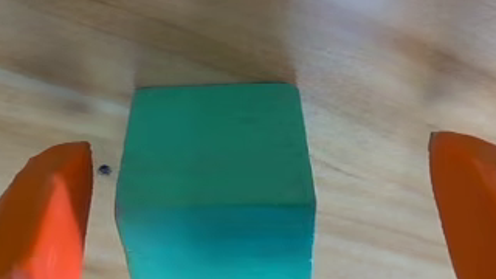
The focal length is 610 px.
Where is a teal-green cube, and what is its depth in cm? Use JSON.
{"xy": [216, 183], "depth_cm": 12.0}
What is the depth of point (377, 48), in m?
0.14
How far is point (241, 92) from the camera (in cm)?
14.6
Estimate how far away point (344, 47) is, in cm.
14.4
